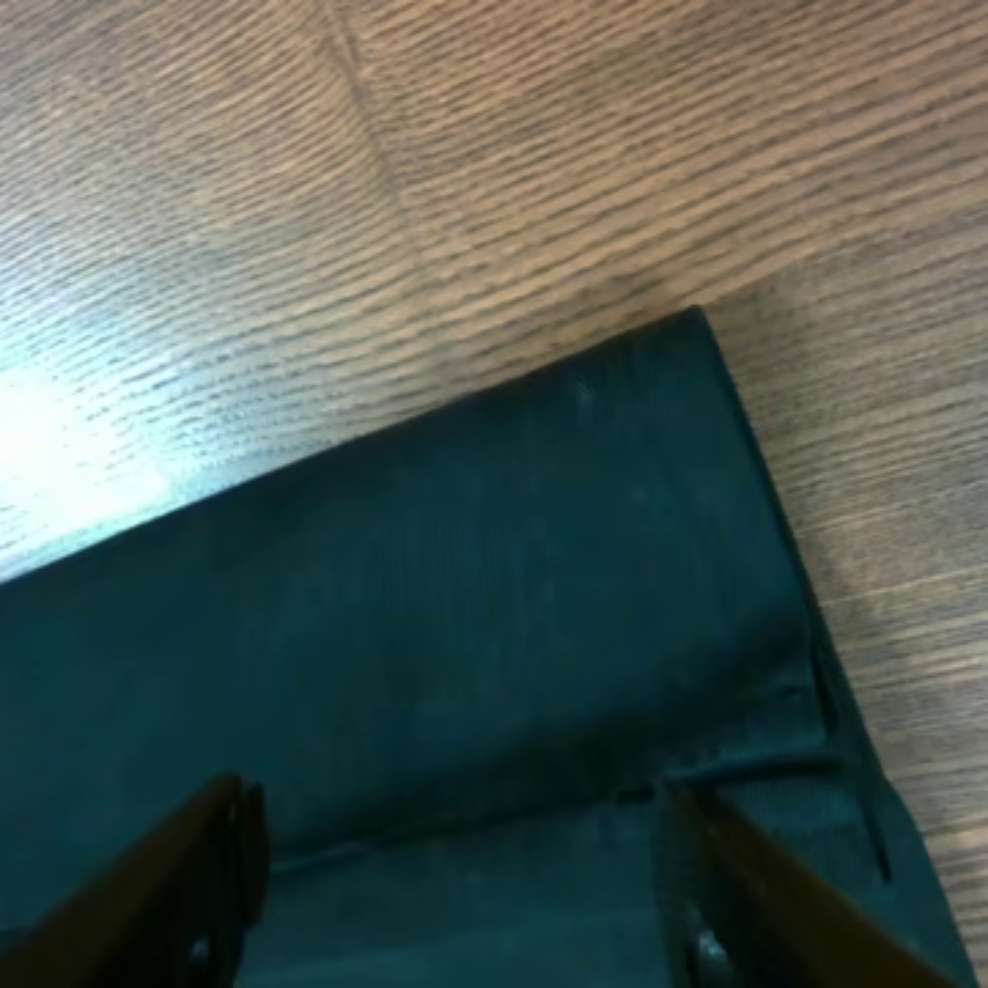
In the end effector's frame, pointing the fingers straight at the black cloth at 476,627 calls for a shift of 0.3 centimeters to the right and 3.5 centimeters down.
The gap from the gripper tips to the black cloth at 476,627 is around 9.8 centimeters.
